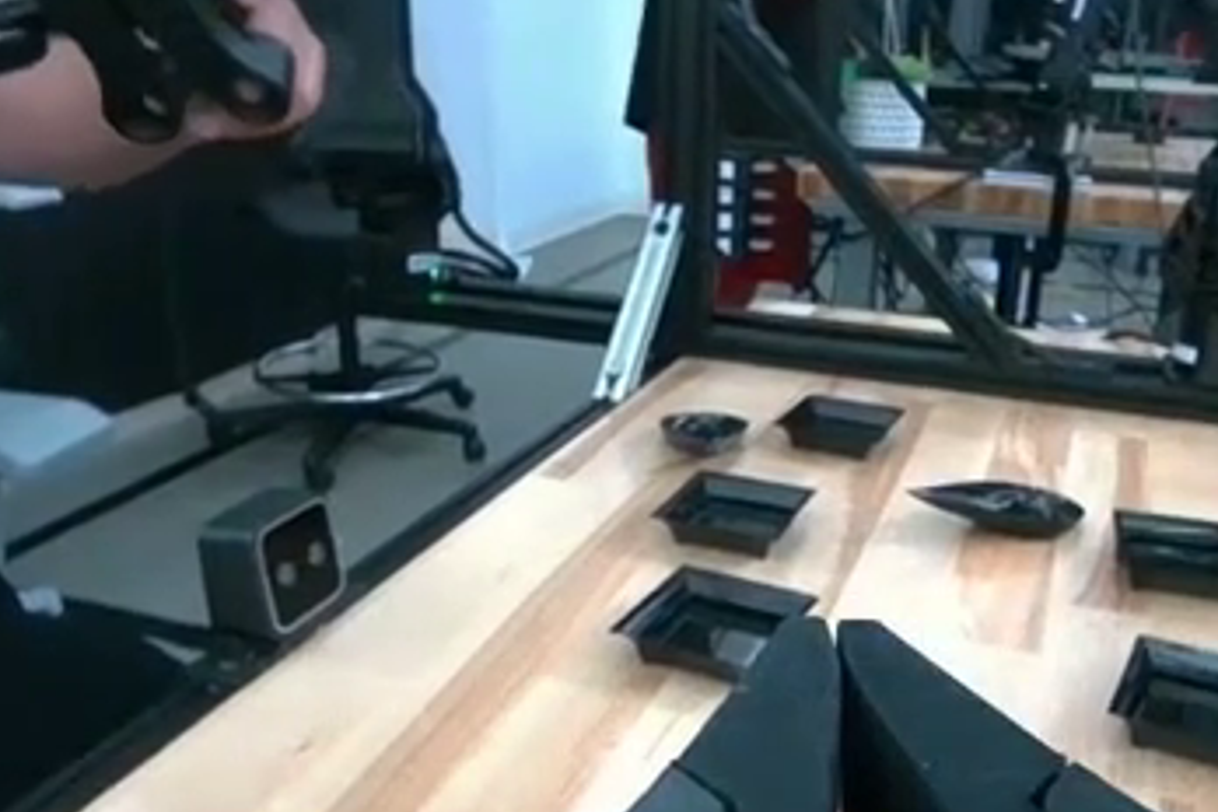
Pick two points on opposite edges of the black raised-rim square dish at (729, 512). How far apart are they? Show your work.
True span ≈ 6.2 cm
Opposite edges: (665, 502), (789, 522)
Span in pixels = sqrt((789 - 665)^2 + (522 - 502)^2) = 126 px
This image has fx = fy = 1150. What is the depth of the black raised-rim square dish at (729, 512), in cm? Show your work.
Depth = focal length * true span / span in pixels = 1150 * 6.2 / 126 = 56.6 cm
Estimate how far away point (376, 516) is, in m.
2.58
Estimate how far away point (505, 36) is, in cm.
379.6
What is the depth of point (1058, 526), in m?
0.56
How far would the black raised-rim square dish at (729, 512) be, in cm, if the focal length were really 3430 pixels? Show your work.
Depth = focal length * true span / span in pixels = 3430 * 6.2 / 126 = 168.8 cm
